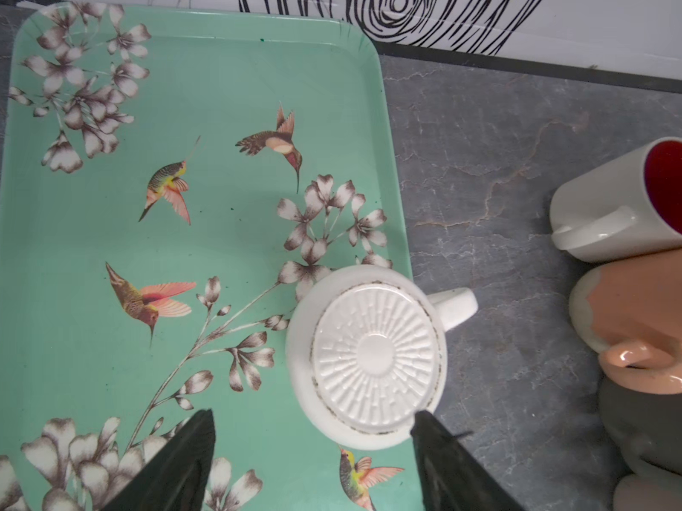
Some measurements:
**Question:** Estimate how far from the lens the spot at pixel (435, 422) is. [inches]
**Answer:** 3.4 inches

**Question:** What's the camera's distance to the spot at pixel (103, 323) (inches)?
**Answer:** 7.9 inches

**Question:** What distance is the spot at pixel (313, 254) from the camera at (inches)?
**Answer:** 9.7 inches

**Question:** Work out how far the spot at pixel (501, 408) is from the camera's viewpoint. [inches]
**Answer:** 10.4 inches

